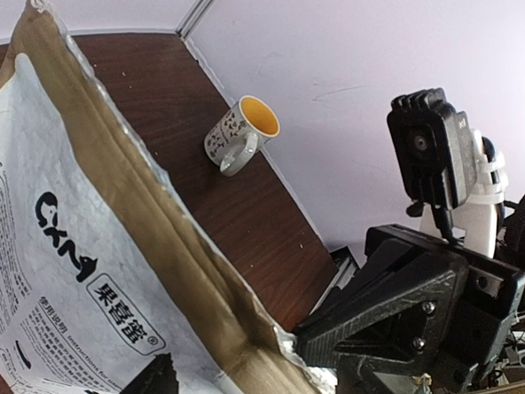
The horizontal and vertical correction to target the white mug seen at [249, 125] is 1.3 cm left and 3.0 cm up.
Measured along the approach axis, the fingertips are short of the white mug seen at [249, 125] by 40.8 cm.
